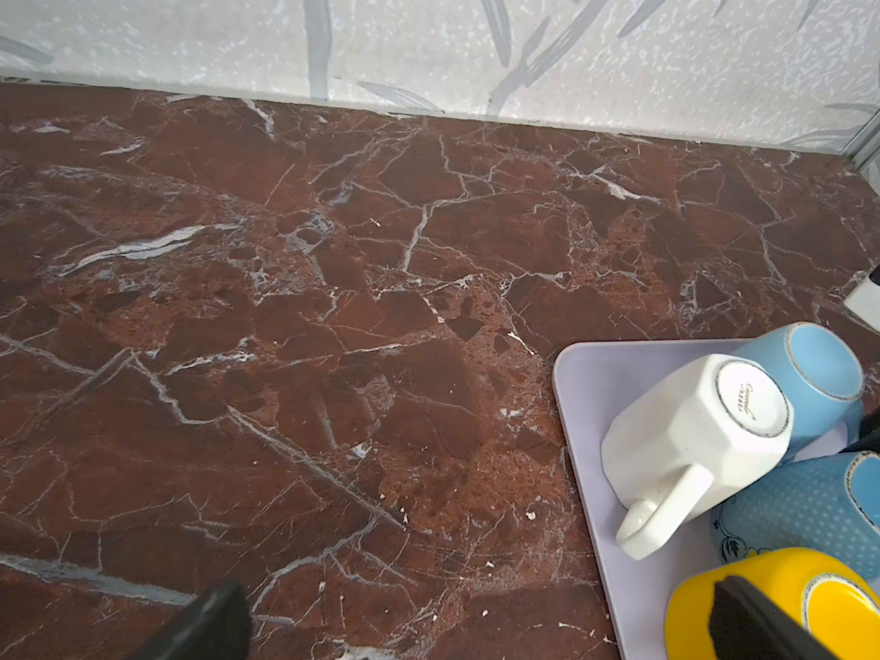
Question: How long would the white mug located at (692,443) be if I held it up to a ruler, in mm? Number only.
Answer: 123

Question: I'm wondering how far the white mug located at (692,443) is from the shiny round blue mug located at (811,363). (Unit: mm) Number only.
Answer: 110

